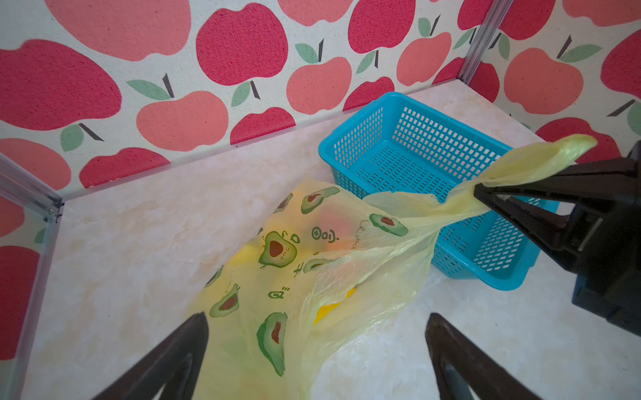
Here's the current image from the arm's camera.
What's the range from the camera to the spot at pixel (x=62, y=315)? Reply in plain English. The distance from the camera to the spot at pixel (x=62, y=315) is 35.8 cm.
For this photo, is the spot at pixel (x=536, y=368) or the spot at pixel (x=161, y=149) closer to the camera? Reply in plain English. In the comparison between the spot at pixel (x=536, y=368) and the spot at pixel (x=161, y=149), the closer to the camera is the spot at pixel (x=536, y=368).
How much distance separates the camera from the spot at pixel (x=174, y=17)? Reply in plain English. The distance from the camera to the spot at pixel (x=174, y=17) is 38.3 cm.
